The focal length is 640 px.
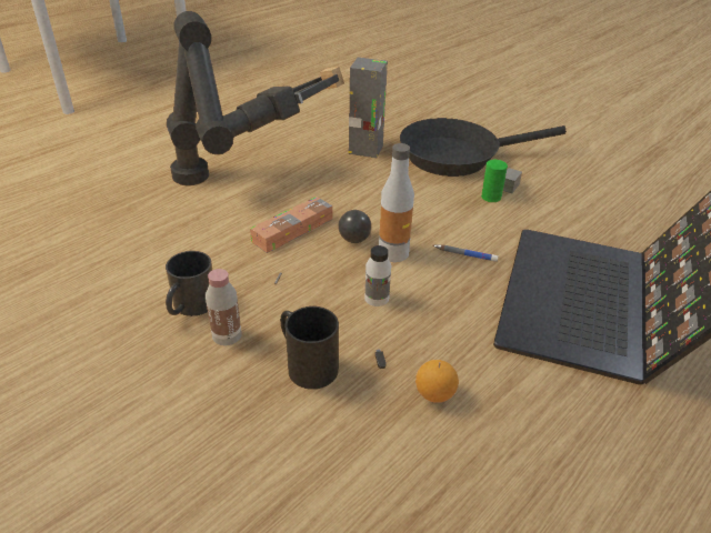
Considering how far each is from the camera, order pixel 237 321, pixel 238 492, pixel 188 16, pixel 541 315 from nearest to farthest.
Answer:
1. pixel 238 492
2. pixel 237 321
3. pixel 541 315
4. pixel 188 16

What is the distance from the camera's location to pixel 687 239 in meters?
1.113

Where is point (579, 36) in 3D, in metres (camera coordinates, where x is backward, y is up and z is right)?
(-2.285, 0.830, 0.806)

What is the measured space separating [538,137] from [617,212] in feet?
0.926

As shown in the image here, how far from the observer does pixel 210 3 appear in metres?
2.461

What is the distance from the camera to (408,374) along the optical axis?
100.7 cm

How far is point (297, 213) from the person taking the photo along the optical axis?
50.79 inches

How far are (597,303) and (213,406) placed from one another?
67.9 centimetres

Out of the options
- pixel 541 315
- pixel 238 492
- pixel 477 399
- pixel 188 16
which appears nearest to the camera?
pixel 238 492

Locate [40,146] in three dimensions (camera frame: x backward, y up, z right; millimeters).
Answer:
(-1557, 290, -759)

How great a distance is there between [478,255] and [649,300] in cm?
31.5

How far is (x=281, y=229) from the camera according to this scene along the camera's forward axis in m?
1.247

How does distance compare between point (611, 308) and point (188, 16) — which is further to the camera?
point (188, 16)

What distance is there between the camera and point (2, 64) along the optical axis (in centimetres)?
188.3

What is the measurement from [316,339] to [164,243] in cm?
42.5

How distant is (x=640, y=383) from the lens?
995 millimetres

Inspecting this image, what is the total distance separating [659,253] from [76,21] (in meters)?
2.062

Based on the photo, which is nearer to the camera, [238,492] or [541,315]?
[238,492]

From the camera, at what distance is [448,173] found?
4.854ft

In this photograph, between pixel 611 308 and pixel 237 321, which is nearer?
pixel 237 321

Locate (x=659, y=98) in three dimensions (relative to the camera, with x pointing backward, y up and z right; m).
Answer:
(-1.872, 0.498, 0.898)

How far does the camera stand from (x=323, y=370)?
0.960 metres

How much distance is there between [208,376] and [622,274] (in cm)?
77.4
